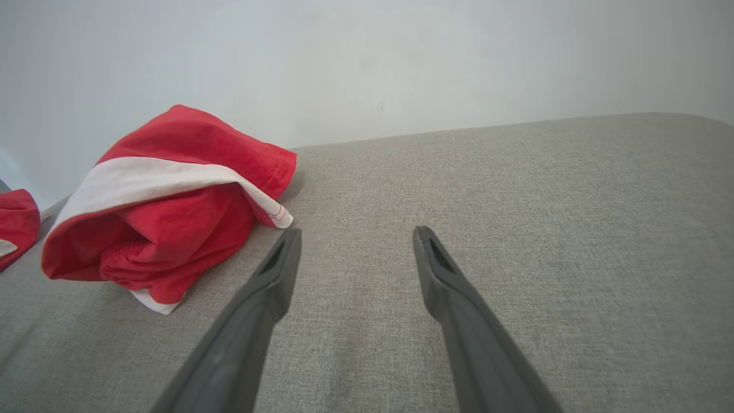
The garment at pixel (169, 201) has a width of 10.9 centimetres.
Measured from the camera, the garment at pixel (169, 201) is 18.7 centimetres away.
